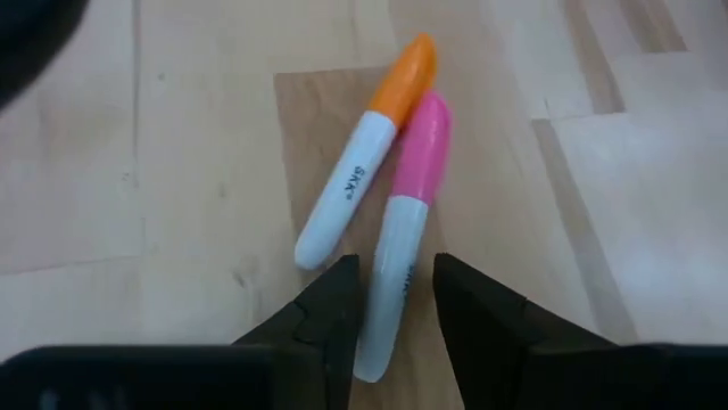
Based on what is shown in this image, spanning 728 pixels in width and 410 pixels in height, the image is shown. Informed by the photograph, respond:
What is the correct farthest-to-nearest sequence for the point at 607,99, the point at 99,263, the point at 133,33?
the point at 607,99
the point at 133,33
the point at 99,263

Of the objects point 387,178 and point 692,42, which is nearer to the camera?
point 387,178

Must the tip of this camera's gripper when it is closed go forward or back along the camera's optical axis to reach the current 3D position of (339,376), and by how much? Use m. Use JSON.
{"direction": "back", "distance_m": 0.038}

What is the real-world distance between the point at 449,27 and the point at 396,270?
0.319 ft

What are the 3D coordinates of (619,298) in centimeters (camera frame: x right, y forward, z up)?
(8.3, 12.0, -3.0)

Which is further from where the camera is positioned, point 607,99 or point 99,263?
point 607,99

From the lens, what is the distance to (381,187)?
4.57 inches

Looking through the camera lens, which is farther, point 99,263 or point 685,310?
point 685,310

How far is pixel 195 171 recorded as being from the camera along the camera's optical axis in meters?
0.110

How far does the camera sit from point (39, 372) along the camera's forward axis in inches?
1.40

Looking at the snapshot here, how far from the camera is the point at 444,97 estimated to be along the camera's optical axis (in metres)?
0.131

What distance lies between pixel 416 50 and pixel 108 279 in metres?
0.116

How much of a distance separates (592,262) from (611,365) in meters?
0.094

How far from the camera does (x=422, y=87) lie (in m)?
0.122

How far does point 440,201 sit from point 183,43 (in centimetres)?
9.9

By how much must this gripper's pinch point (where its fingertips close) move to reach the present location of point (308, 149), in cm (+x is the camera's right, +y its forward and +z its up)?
(-2.8, 0.8, 3.8)

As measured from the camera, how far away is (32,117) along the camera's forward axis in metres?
0.106

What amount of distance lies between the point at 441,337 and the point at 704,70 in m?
0.163

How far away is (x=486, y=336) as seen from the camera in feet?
0.236

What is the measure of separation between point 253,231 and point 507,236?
80 mm

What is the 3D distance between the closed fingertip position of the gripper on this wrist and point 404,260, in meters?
0.009

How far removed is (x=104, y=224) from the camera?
0.101 meters

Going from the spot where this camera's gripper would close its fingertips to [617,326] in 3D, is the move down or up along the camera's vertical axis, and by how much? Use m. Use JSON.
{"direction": "down", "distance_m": 0.019}

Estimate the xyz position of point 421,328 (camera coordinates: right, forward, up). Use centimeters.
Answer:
(1.6, 10.7, -3.5)

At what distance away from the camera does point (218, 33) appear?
0.124m

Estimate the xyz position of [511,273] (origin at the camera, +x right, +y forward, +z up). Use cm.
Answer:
(4.6, 11.6, -2.1)

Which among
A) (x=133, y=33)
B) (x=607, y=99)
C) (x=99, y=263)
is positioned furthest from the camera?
(x=607, y=99)
